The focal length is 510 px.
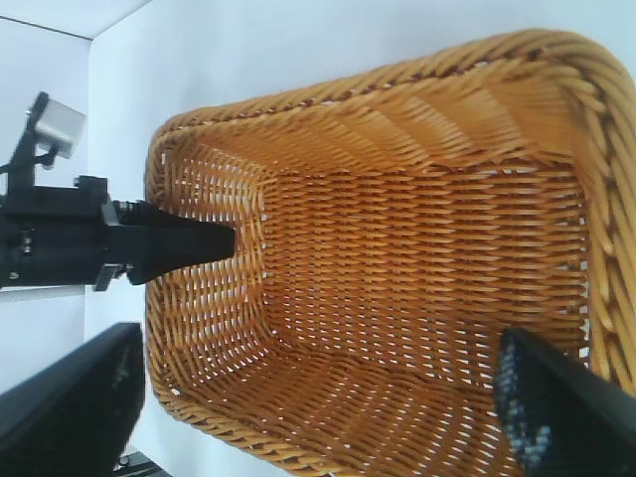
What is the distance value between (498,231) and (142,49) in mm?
507

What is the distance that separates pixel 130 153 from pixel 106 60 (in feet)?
0.50

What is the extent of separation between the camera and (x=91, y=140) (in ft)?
2.29

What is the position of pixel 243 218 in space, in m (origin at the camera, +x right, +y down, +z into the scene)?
(-0.058, -0.007, 0.379)

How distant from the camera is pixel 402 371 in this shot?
1.024ft

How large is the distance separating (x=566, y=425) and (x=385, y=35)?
1.051 ft

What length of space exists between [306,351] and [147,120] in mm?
373

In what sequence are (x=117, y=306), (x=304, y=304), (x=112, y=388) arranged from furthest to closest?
(x=117, y=306)
(x=304, y=304)
(x=112, y=388)

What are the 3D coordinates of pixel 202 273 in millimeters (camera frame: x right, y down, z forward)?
(-83, 32, 355)

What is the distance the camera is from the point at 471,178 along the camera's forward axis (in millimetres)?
289

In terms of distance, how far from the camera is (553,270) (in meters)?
0.26

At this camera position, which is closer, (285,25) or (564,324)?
(564,324)

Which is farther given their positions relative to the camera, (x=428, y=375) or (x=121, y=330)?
(x=428, y=375)

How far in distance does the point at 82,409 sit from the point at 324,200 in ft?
0.90

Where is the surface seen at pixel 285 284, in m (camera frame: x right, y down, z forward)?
(-0.027, 0.043, 0.379)

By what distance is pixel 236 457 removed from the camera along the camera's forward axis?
45.7cm

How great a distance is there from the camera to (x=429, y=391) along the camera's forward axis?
294 mm

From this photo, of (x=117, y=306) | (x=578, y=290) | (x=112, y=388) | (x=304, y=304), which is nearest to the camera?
(x=112, y=388)

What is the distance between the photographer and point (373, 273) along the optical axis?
12.95 inches

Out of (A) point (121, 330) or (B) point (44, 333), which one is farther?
(B) point (44, 333)

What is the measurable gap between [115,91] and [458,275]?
538mm

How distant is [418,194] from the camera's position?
31.0 cm

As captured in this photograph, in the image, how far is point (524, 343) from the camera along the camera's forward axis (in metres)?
0.11
